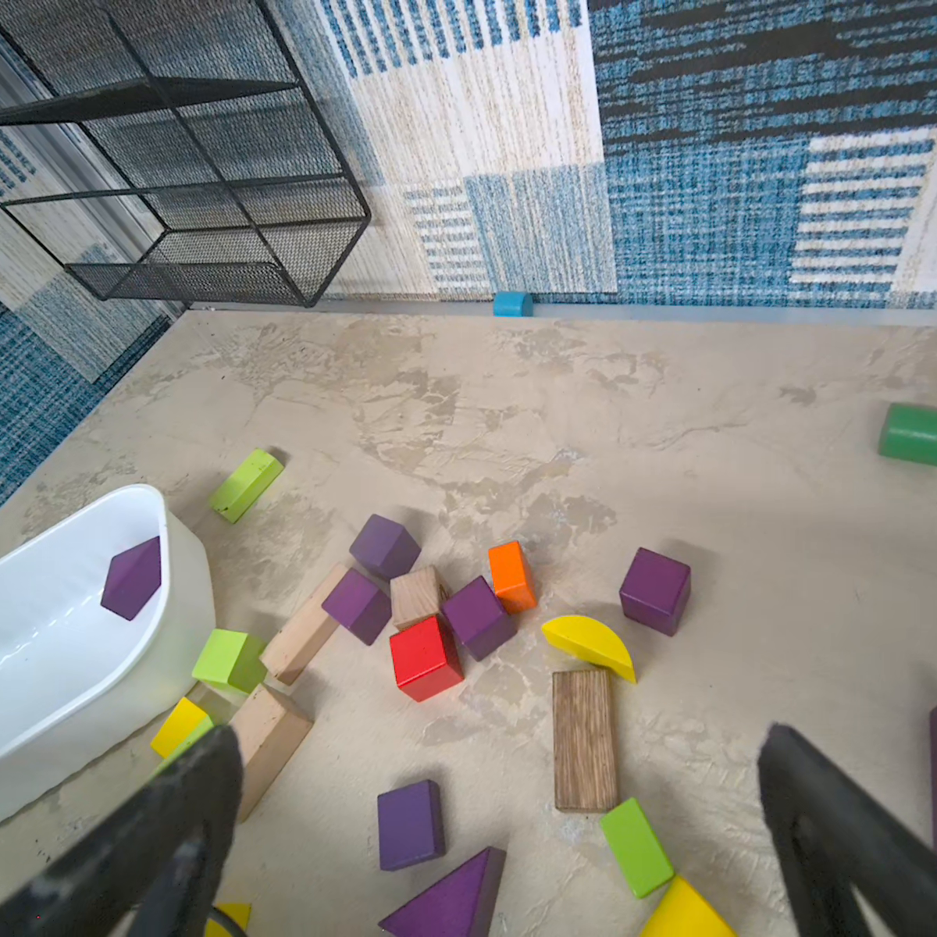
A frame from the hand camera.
Question: In a copy of this image mirrored top-to-bottom, is the purple cube @ <659, 580> to the left or right of the small dark-purple wooden block @ <133, 580>?
A: right
B: left
Answer: A

Question: If you scanned the image starting at its right edge, which would you reach last, the purple cube @ <659, 580> or the small dark-purple wooden block @ <133, 580>?
A: the small dark-purple wooden block
B: the purple cube
Answer: A

